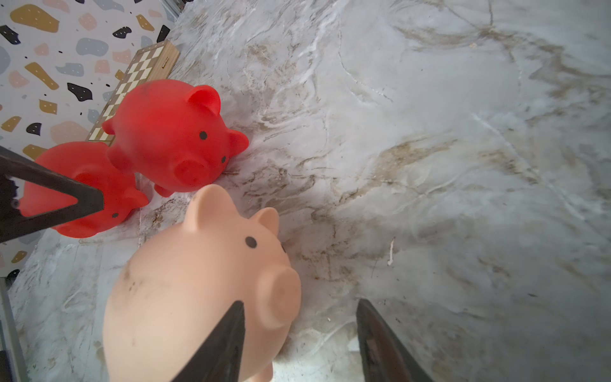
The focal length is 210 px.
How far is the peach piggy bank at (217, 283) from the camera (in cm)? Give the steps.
Actual size ≈ 10.1 cm
Opposite edges: (115, 283), (300, 283)
Size in pixels = 300 - 115 = 185 px
Distance from the camera = focal length · actual size / size in pixels = 210 · 10.1 / 185 = 11.5 cm
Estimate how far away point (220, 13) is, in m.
0.442
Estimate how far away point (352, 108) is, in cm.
21.6
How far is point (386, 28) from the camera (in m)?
0.234
